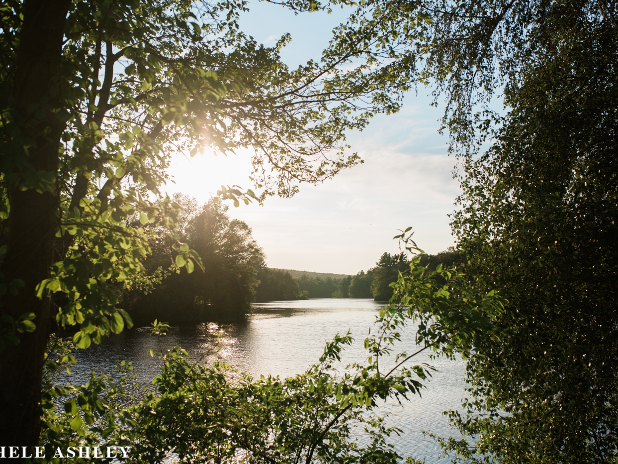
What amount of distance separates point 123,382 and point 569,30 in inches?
327

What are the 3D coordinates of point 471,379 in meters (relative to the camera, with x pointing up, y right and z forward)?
(-2.67, 2.93, 7.30)

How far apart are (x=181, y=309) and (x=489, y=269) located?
35086mm

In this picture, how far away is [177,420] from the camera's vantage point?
13.4 ft

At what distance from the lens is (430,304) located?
130 inches

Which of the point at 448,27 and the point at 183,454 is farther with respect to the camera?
the point at 448,27

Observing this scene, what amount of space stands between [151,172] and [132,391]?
14.0 meters

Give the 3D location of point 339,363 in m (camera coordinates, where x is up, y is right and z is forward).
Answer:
(-5.71, 1.30, 17.32)

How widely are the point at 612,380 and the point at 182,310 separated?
36.5 meters

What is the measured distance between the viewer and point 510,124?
6792 mm

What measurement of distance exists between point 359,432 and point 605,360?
23.8 ft

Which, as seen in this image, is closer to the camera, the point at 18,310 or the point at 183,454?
the point at 18,310

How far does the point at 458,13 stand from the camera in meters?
7.50

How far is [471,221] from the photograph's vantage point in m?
7.09

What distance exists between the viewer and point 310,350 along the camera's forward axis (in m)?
20.9

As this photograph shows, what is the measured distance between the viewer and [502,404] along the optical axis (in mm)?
6588

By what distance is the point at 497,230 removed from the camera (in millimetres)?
6713

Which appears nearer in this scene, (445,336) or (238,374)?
(445,336)

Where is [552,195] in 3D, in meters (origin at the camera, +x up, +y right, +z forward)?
(0.51, 3.43, 5.72)

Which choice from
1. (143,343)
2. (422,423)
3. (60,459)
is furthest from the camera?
(143,343)

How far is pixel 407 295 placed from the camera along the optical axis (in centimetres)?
346

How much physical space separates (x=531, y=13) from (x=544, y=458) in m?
7.10

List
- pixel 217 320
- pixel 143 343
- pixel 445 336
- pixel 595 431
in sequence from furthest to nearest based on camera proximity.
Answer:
pixel 217 320
pixel 143 343
pixel 595 431
pixel 445 336
